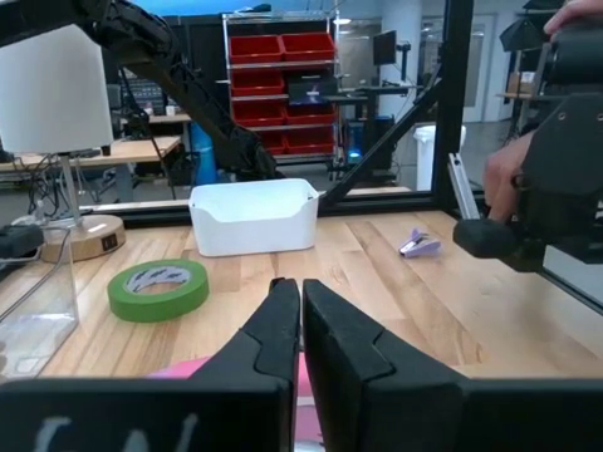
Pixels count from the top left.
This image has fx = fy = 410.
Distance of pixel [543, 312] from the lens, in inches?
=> 18.2in.
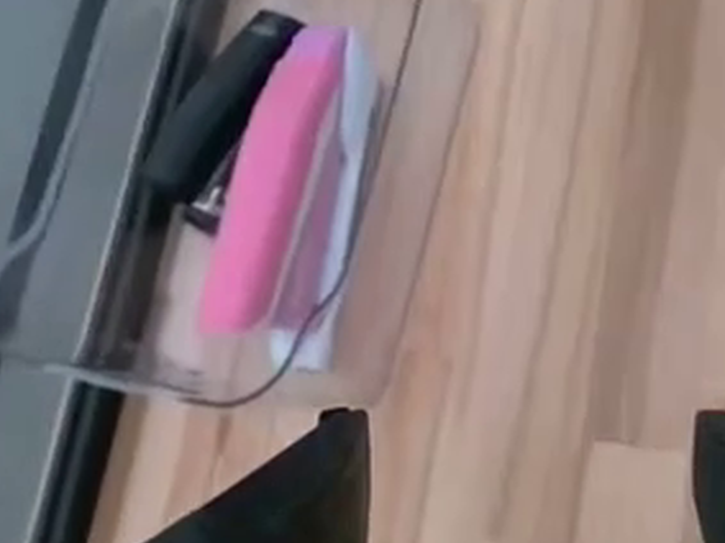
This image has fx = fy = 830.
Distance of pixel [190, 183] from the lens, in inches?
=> 16.8in.
